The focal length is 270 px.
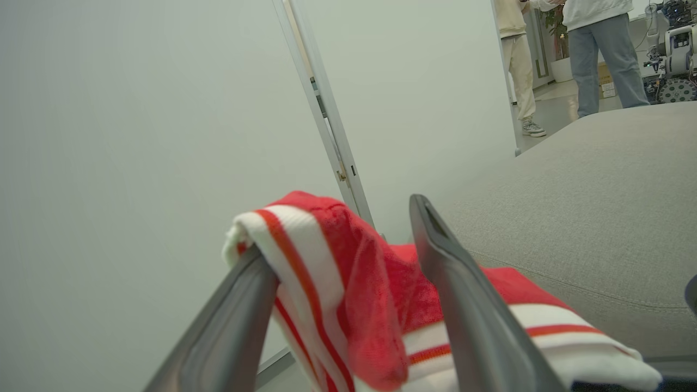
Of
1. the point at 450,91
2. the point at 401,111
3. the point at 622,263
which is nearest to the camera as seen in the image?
the point at 622,263

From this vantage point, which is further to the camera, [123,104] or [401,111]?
[401,111]

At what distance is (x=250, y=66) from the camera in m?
0.703

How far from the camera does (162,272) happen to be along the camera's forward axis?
0.621m

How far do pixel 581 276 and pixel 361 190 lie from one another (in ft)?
2.006

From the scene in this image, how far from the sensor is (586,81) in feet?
6.103

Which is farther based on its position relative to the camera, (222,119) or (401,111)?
(401,111)

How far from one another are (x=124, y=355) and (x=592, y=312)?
91.5 centimetres

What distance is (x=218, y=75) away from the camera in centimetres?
66.4

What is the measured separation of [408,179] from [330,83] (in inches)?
17.44

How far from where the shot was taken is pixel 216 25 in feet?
2.146

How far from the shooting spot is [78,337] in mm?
541

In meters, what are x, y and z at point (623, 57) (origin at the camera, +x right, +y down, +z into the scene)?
(1.773, -0.828, 1.605)

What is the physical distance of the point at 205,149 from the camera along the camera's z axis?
0.657 m

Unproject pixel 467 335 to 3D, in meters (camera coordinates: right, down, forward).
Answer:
(0.028, 0.034, 0.060)

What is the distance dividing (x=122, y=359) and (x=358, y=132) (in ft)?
2.813

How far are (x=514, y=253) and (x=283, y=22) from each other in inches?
31.52

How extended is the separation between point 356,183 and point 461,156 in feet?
1.774

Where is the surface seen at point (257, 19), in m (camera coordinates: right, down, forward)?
(-0.243, -0.449, 0.703)

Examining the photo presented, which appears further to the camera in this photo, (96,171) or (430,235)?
(96,171)

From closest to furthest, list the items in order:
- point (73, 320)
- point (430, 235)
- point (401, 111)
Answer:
1. point (430, 235)
2. point (73, 320)
3. point (401, 111)

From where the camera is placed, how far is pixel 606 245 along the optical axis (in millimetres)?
382

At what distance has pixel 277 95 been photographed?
0.745 m
